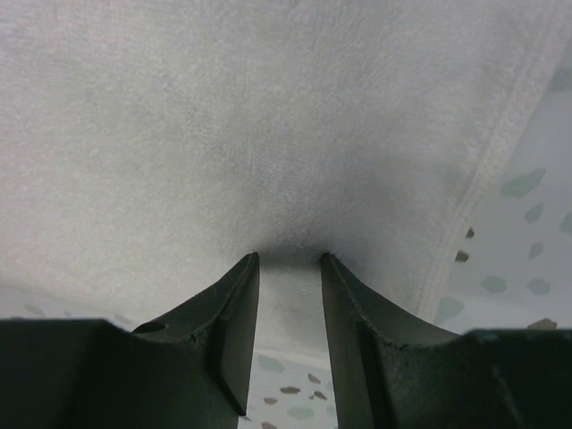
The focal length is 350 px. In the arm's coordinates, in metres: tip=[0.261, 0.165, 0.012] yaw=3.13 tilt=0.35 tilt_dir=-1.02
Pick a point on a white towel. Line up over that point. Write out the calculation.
White towel: pixel (183, 136)
Going straight down, the gripper lands at: (292, 252)
Offset right in the picture ≈ -0.042 m
Offset up in the picture ≈ 0.051 m
Picture right, in the arm's axes = (cos(yaw), sin(yaw)) = (cos(3.13), sin(3.13)) = (-1.000, 0.012)
Picture up, in the arm's axes = (-sin(yaw), cos(yaw)) = (-0.012, -1.000)
Move = offset right * picture right + offset up * picture up = -0.042 * (-1.000, 0.012) + 0.051 * (-0.012, -1.000) = (0.041, -0.052) m
Goal = tip + move = (0.261, 0.165) + (0.041, -0.052) = (0.302, 0.113) m
Distance to move = sqrt(0.041^2 + (-0.052)^2) = 0.066 m
Lined up already (within 0.02 m)? 0.066 >= 0.02, so no
